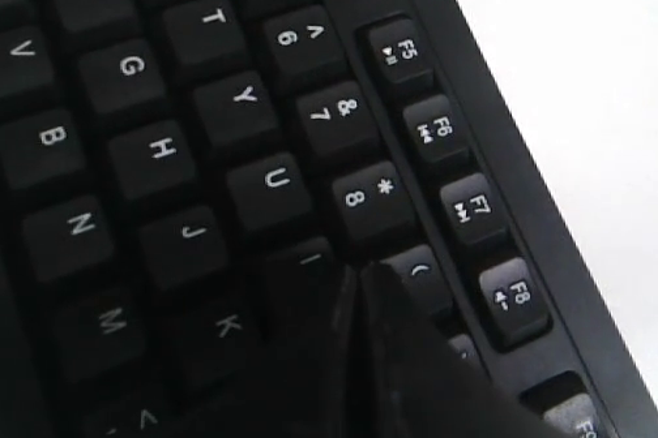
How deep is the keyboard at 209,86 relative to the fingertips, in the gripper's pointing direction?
0.030 m.
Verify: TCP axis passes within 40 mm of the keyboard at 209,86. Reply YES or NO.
NO.
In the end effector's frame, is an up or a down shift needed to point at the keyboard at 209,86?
Up.
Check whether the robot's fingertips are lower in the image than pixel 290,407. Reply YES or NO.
NO.
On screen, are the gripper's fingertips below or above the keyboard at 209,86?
Below.
